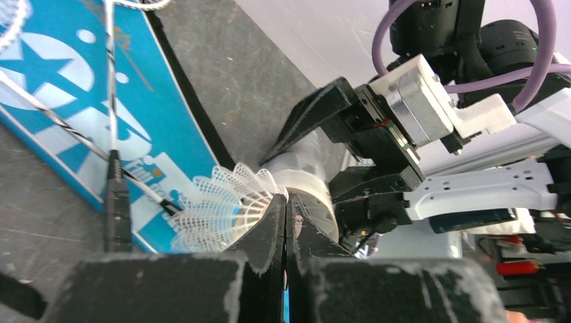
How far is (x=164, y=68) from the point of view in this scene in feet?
1.39

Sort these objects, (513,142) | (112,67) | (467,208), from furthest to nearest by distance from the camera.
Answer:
(513,142) → (467,208) → (112,67)

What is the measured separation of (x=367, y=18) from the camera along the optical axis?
601mm

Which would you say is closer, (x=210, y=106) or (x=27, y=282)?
(x=27, y=282)

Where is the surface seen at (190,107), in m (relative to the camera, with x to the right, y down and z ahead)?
(-0.150, -0.083, 0.436)

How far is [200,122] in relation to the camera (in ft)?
1.45

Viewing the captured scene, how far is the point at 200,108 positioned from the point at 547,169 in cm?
50.2

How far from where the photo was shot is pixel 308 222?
0.10 m

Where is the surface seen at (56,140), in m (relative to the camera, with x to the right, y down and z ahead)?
(-0.248, -0.023, 0.305)

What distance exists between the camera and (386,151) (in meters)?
0.25

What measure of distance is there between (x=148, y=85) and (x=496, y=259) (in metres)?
4.53

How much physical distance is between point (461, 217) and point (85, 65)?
2.933 feet

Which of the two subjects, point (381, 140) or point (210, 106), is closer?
point (381, 140)

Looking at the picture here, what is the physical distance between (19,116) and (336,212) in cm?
50.4

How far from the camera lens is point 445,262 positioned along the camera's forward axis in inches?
1.32

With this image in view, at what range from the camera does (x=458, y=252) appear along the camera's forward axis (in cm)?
93.2

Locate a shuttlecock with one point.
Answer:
[225,208]

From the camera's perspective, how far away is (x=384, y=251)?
25.99 inches
